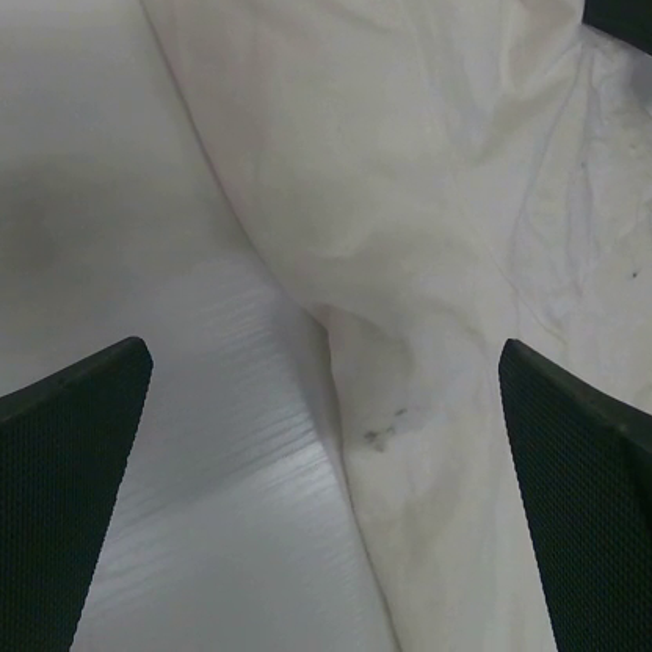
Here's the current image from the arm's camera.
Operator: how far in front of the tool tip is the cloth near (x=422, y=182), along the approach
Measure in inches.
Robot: ~3.5 in
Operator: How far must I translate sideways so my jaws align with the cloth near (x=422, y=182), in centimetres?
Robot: 3.3 cm right
